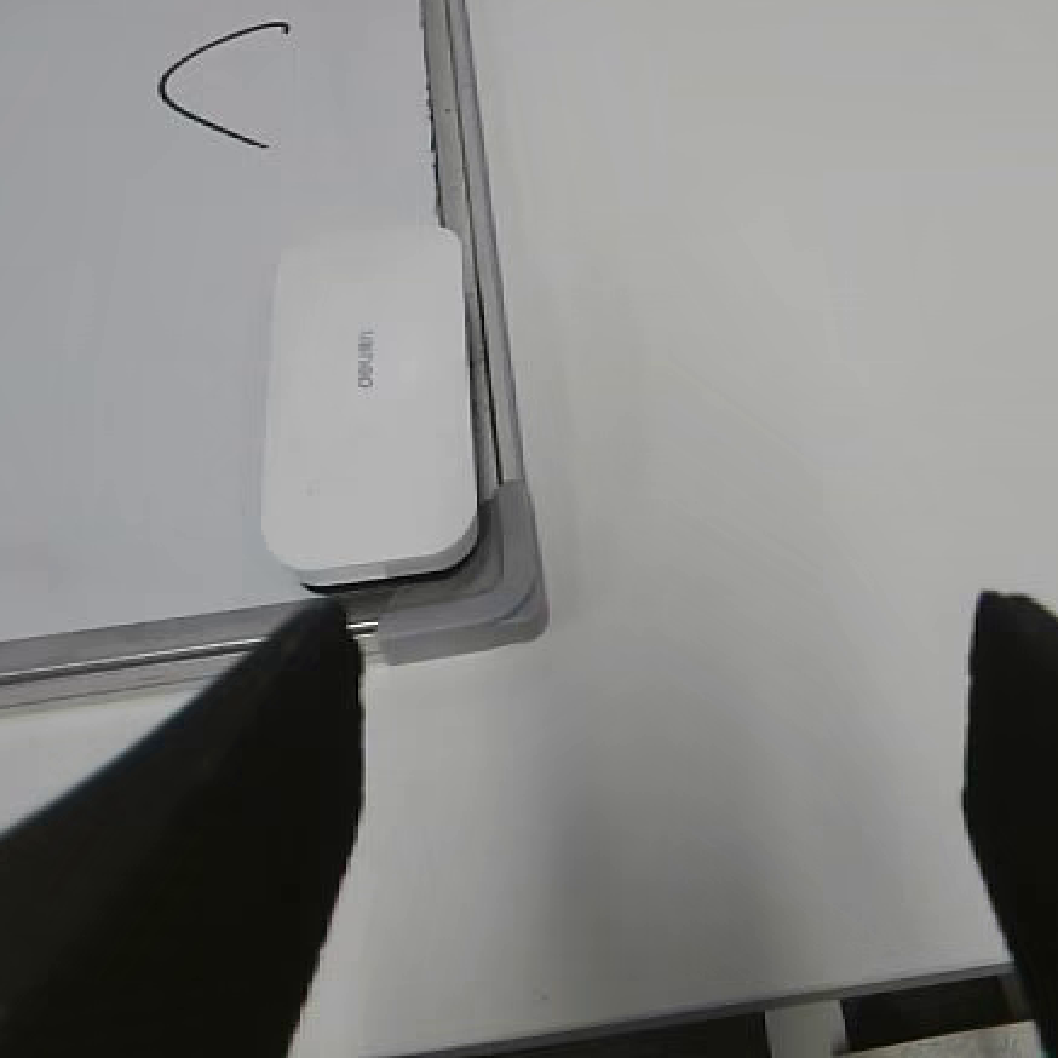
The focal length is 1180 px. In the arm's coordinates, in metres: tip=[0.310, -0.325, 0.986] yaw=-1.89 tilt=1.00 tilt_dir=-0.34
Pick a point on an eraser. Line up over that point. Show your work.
Eraser: at (374, 400)
Where the gripper would land: (621, 995)
Gap right in the image ≈ -0.076 m
Gap up in the image ≈ 0.162 m
Image right, in the arm's axes = (cos(yaw), sin(yaw)) = (cos(-1.89), sin(-1.89)) = (-0.314, -0.949)
Image up, in the arm's axes = (-sin(yaw), cos(yaw)) = (0.949, -0.314)
Move = gap right × image right + gap up × image up = -0.076 × (-0.314, -0.949) + 0.162 × (0.949, -0.314) = (0.178, 0.021) m
New position = tip + move = (0.310, -0.325) + (0.178, 0.021) = (0.488, -0.304) m
Length of the move = √(0.178² + 0.021²) = 0.179 m
Already lined up (within 0.02 m)? 0.179 ≥ 0.02, so no
